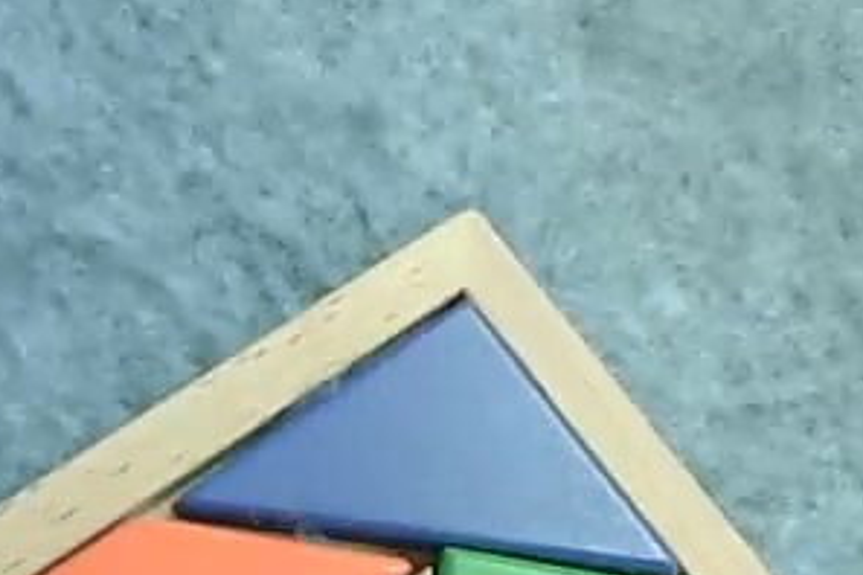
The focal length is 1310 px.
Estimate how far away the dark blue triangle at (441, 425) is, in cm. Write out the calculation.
Physical size ≈ 3.4 cm
Opposite edges: (427, 546), (456, 304)
Size in pixels = √((456 − 427)² + (546 − 304)²) = 244 px
Distance = focal length × physical size ÷ size in pixels = 1310 × 3.4 ÷ 244 = 18.3 cm
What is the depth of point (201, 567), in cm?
15.8
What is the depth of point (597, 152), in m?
0.201
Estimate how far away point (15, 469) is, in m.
0.164
